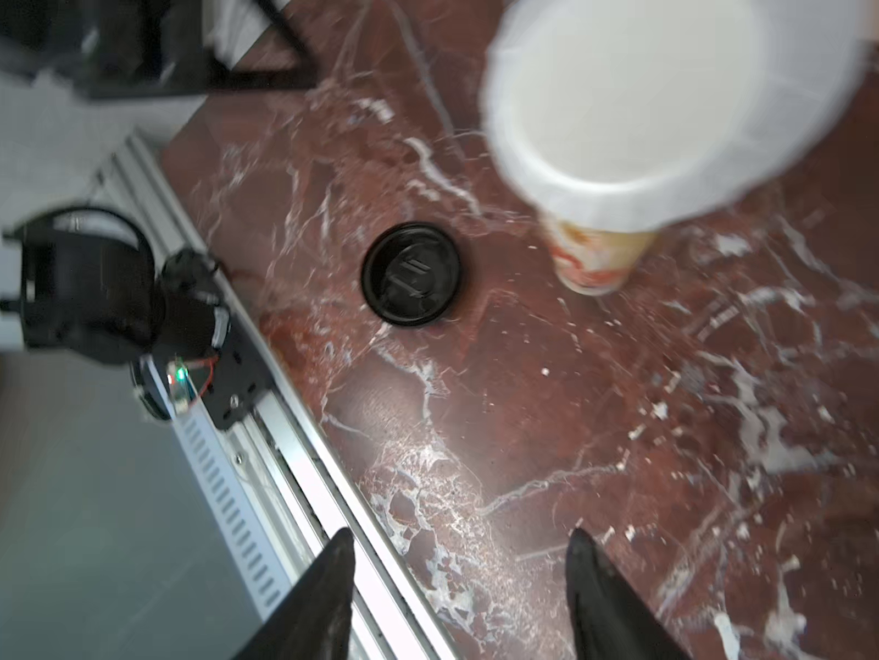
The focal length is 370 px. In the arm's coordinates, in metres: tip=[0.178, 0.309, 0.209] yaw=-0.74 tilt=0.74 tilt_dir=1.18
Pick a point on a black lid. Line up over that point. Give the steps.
Black lid: pixel (412, 267)
Where the gripper would land: (537, 465)
Error right in the image ~ -0.103 m
Error up in the image ~ 0.155 m
Image right, in the arm's axes = (cos(yaw), sin(yaw)) = (cos(-0.74), sin(-0.74)) = (0.738, -0.674)
Image up, in the arm's axes = (-sin(yaw), cos(yaw)) = (0.674, 0.738)
Move = error right * image right + error up * image up = -0.103 * (0.738, -0.674) + 0.155 * (0.674, 0.738) = (0.028, 0.184) m
Target = tip + move = (0.178, 0.309) + (0.028, 0.184) = (0.206, 0.493) m
Length of the move = sqrt(0.028**2 + 0.184**2) = 0.186 m
Lined up before moving (within 0.02 m)? 0.186 >= 0.02, so no
